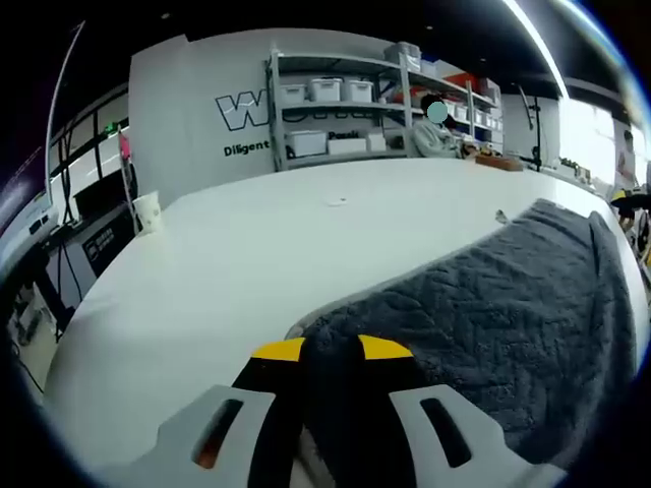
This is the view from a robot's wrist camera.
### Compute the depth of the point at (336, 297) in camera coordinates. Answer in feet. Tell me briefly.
The point at (336, 297) is at a depth of 0.5 ft.

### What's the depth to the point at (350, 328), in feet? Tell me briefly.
The point at (350, 328) sits 0.4 ft from the camera.

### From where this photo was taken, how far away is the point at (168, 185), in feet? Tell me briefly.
The distance between the lens and the point at (168, 185) is 6.1 ft.

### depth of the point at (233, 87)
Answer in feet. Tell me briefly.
From the viewpoint of this photo, the point at (233, 87) is 6.0 ft away.

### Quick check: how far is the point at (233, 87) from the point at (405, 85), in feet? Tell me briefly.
The straight-line distance between the point at (233, 87) and the point at (405, 85) is 6.6 ft.

